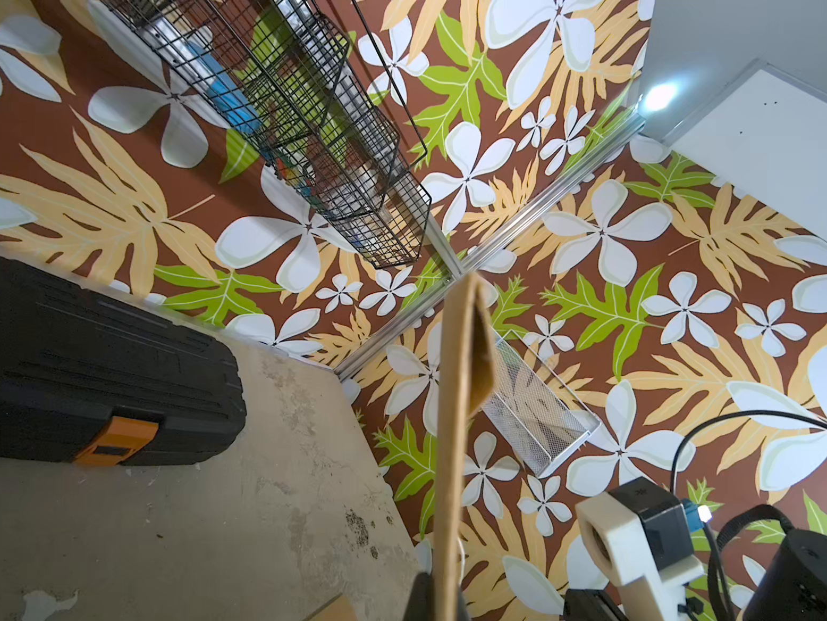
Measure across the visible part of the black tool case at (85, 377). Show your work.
Physical size ≈ 13.5 cm
Edge pixels: (78, 454), (94, 292)
Size in the image = √((94 - 78)² + (454 - 292)²) = 163 px
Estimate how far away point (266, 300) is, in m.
0.630
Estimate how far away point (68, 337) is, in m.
0.288
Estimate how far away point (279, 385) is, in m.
0.619
